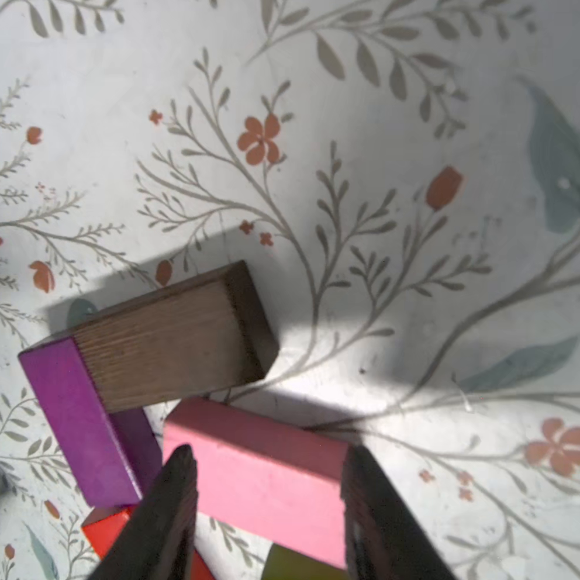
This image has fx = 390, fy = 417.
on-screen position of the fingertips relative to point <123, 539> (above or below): above
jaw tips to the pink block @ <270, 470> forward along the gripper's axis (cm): 0.8
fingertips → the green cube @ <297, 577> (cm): 5.2
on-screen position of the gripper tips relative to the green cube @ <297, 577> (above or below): above
